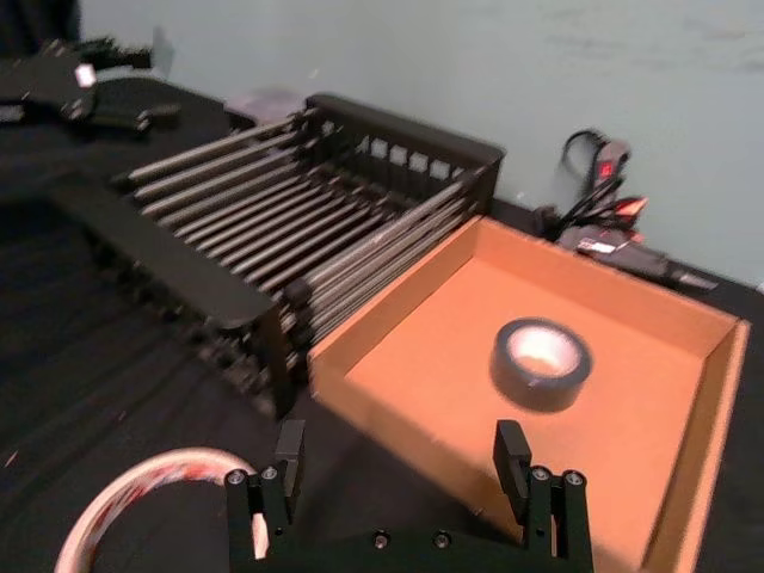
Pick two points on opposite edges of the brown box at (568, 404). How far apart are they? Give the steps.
True size ≈ 20.3 cm
Edges: (351, 318), (718, 464)
Size in pixels = sqrt((718 - 351)^2 + (464 - 318)^2) = 395 px
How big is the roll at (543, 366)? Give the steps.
True size ≈ 5.6 cm
Edges: (495, 342), (582, 386)
Size in pixels = sqrt((582 - 495)^2 + (386 - 342)^2) = 97 px
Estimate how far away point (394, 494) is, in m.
0.246
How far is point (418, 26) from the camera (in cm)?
46.5
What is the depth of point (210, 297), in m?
0.230
